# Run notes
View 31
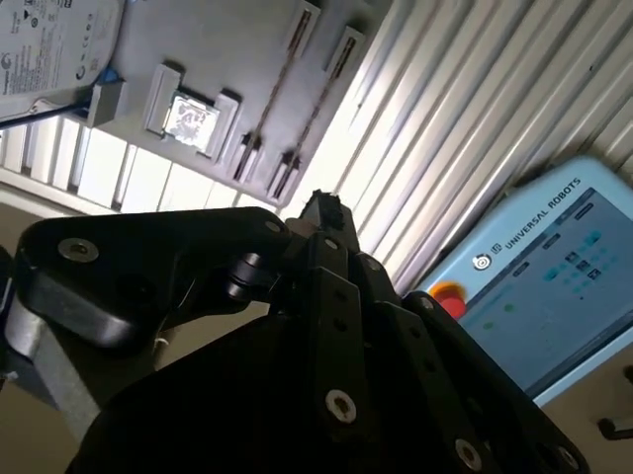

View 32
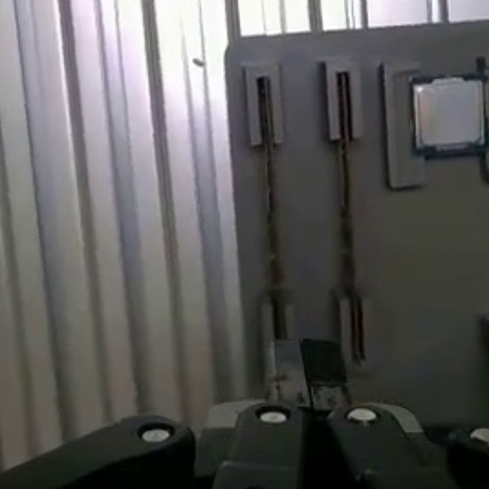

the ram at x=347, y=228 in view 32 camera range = 34.8 cm
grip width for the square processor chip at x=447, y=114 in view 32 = 3.3 cm
